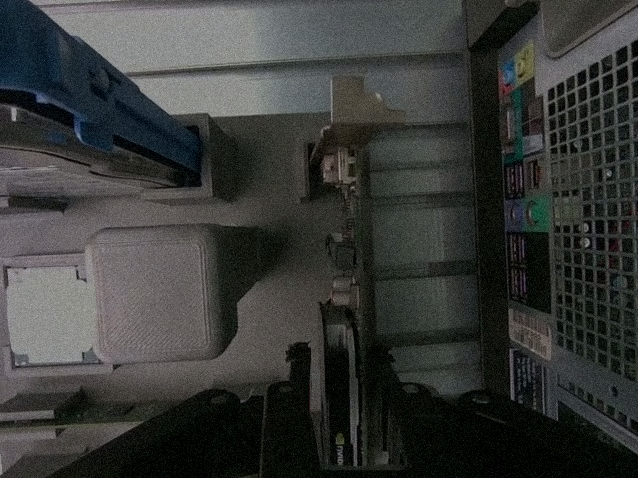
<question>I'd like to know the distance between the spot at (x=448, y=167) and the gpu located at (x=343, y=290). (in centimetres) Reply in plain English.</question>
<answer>The 3D distance between the spot at (x=448, y=167) and the gpu located at (x=343, y=290) comes to 11.3 cm.</answer>
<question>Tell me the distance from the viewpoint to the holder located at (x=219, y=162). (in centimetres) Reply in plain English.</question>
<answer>The depth of the holder located at (x=219, y=162) is 18.9 cm.</answer>
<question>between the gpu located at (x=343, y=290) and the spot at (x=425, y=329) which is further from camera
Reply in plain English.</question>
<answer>Comparing the gpu located at (x=343, y=290) with the spot at (x=425, y=329), the object at greater depth is the spot at (x=425, y=329).</answer>
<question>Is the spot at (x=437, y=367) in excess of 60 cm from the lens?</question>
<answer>no</answer>
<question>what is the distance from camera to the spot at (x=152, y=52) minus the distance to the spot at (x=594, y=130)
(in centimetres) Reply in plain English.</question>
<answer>Behind the spot at (x=594, y=130), at a greater camera distance, sits the spot at (x=152, y=52), by 7.8 cm.</answer>
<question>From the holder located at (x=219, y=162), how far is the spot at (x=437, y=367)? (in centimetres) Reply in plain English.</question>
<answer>The straight-line distance between the holder located at (x=219, y=162) and the spot at (x=437, y=367) is 16.6 cm.</answer>
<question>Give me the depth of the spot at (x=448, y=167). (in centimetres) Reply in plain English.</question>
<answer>The distance from the camera to the spot at (x=448, y=167) is 22.1 cm.</answer>
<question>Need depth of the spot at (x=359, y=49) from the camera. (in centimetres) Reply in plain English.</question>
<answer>The range from the camera to the spot at (x=359, y=49) is 21.7 cm.</answer>
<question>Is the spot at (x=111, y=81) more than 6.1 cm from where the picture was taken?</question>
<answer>yes</answer>
